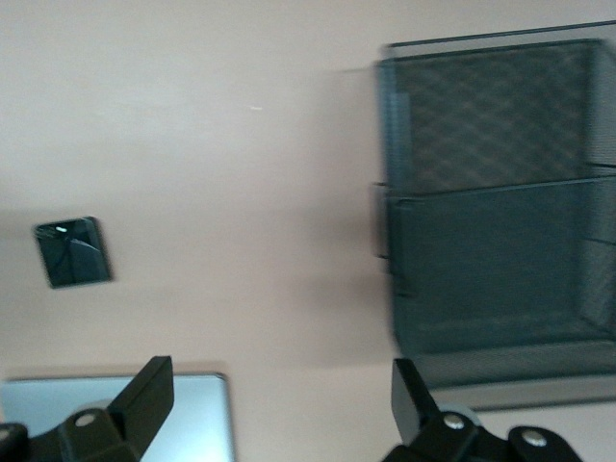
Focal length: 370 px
Give me the depth of pixel (49, 338). No need to be exact.
Answer:
49 cm
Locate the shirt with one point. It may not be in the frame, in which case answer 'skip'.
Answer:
skip
Give the pixel coordinates of a closed grey laptop. It may not be in the frame, in which case answer 'skip'.
Answer:
(200, 422)
